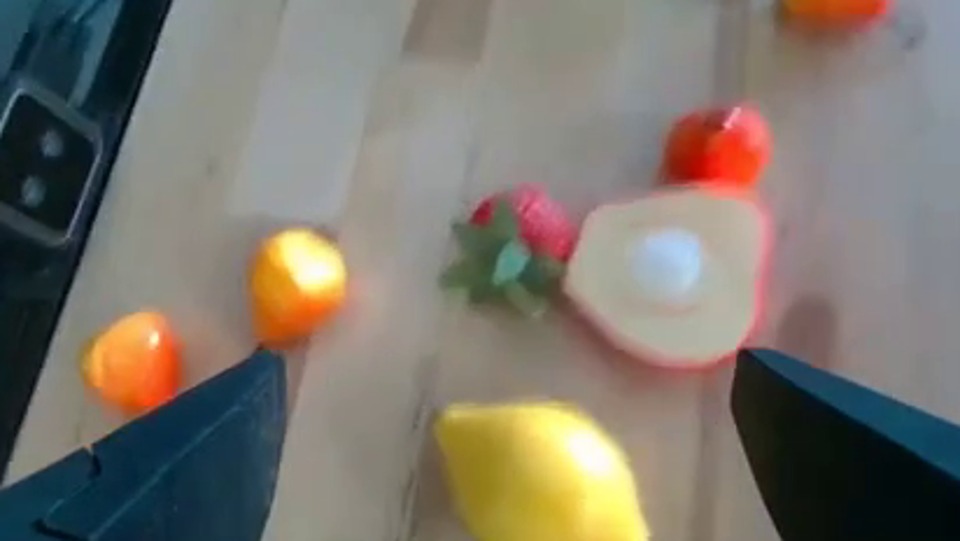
How much distance separates the camera from the yellow lemon at (544, 488)?
~191 millimeters
What's the planar correction from the current tool axis to the yellow lemon at (544, 488)?
right 12 millimeters and down 68 millimeters
